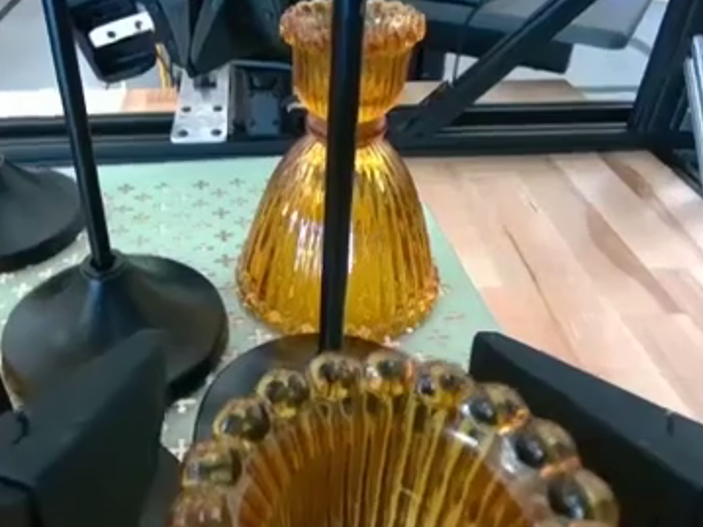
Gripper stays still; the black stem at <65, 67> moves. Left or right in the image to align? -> right
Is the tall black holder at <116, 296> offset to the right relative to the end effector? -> no
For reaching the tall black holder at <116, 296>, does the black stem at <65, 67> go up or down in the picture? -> down
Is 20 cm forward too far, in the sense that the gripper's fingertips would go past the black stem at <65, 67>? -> yes
